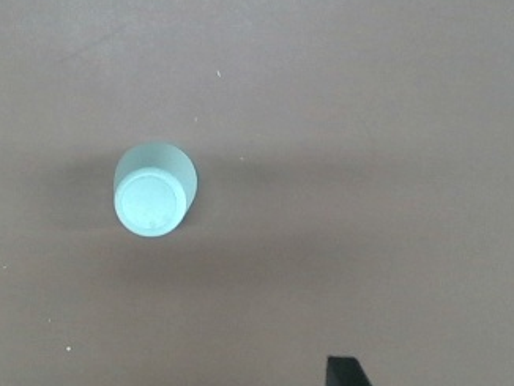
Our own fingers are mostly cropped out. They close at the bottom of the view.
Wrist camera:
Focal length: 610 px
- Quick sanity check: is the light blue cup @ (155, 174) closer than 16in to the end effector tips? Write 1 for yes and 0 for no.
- 1
